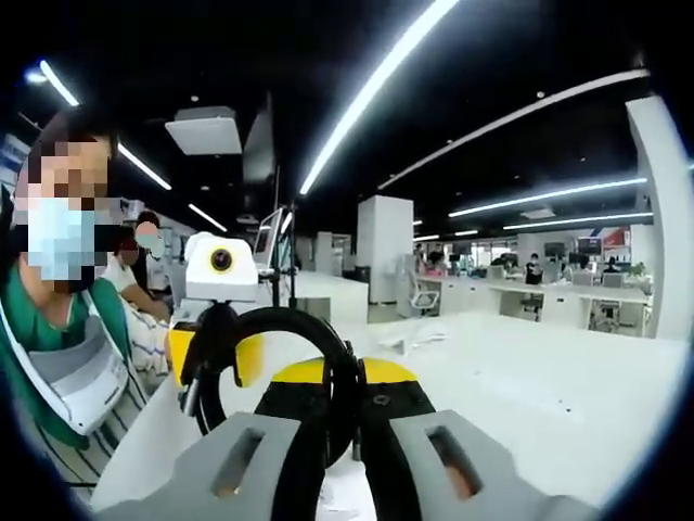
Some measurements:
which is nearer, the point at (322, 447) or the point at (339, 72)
the point at (322, 447)

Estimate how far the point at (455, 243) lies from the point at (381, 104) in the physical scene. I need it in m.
4.03 meters

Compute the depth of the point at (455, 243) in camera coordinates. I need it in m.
5.22 meters

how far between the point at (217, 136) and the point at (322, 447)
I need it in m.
3.27 meters

